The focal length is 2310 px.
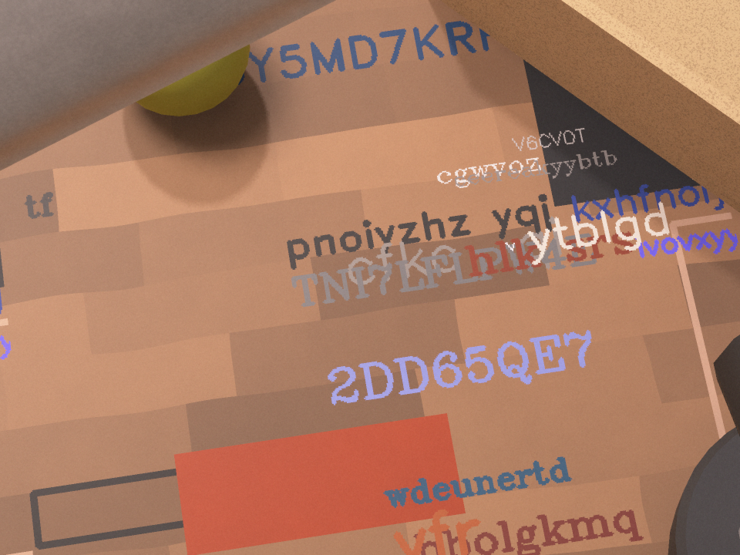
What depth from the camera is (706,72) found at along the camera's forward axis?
1138 mm

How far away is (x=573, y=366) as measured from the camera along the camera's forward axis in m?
1.08

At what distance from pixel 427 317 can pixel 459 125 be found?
103mm

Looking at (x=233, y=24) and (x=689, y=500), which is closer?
(x=233, y=24)

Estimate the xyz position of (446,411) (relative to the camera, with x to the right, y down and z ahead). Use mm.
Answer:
(36, 62, 1070)

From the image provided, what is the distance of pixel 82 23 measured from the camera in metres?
0.38

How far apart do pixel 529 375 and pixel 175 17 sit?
0.71m

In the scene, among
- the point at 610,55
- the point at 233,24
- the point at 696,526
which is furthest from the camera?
the point at 610,55

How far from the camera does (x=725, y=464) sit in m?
1.02

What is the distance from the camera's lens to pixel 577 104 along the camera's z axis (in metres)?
1.14

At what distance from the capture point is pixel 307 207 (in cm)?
111.2

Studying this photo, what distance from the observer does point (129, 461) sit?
3.477 feet

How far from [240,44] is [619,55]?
0.69 metres

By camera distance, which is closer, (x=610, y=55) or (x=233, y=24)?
(x=233, y=24)

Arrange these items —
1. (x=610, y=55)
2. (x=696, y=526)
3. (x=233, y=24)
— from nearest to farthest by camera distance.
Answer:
1. (x=233, y=24)
2. (x=696, y=526)
3. (x=610, y=55)

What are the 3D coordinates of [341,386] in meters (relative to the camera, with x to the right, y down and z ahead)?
(-0.013, 0.051, 1.075)

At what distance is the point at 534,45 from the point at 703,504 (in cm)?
24.8

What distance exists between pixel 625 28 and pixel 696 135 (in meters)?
0.06

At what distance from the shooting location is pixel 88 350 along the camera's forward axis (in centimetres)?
108.2

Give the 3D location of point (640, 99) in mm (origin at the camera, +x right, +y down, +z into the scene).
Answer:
(128, -84, 1093)

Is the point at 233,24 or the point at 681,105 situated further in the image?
the point at 681,105

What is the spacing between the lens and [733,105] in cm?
105.0

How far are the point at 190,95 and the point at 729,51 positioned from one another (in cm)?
26.9
